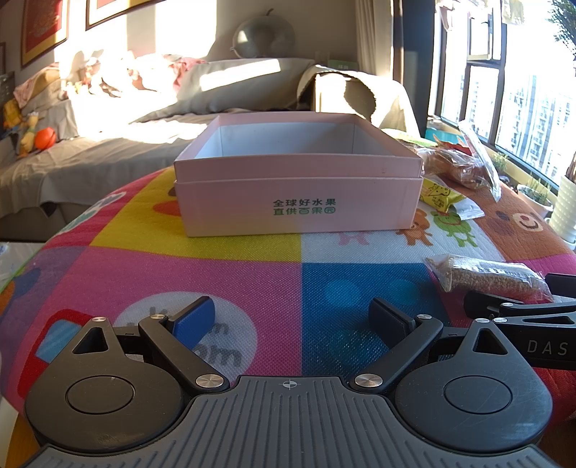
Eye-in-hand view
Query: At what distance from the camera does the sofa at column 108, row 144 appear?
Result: 865 millimeters.
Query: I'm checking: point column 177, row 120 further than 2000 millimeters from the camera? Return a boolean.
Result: False
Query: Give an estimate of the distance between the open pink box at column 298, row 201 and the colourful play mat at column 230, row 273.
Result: 75 millimeters.
